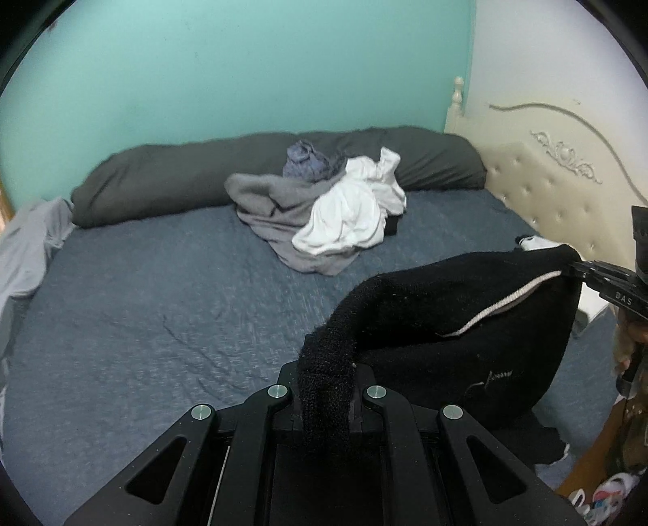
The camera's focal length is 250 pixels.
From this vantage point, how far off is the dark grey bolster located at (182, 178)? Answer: About 70.5 centimeters.
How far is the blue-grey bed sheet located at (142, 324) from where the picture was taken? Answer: 43.8 centimeters.
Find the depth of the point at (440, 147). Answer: The depth is 92.0 centimeters.
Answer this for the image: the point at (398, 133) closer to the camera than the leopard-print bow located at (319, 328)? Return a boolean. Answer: I can't tell, because I don't see any leopard-print bow.
